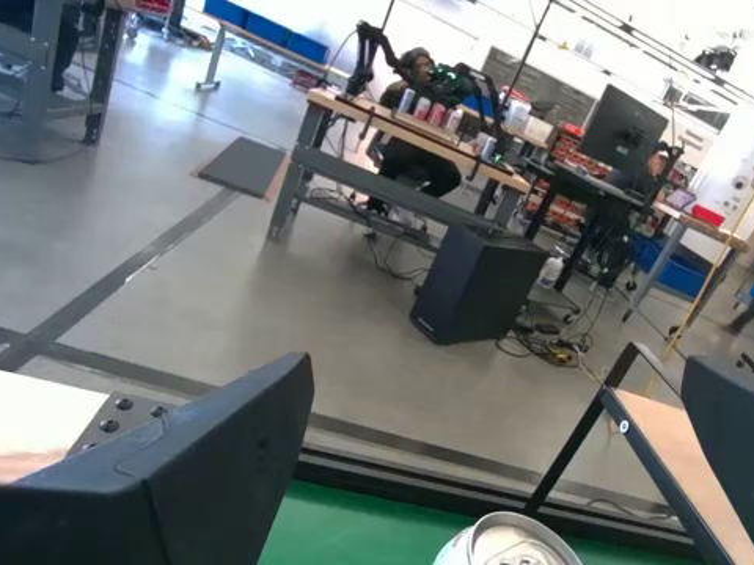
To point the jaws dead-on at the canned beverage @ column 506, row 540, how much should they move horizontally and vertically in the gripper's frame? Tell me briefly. Roughly 2.7 centimetres to the right and 23.7 centimetres down.
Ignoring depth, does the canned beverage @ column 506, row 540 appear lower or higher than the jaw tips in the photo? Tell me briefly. In the photo, the canned beverage @ column 506, row 540 appears lower than the jaw tips.
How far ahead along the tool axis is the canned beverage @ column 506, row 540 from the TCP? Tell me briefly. Roughly 18.1 centimetres.
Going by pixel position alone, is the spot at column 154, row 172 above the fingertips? Yes.
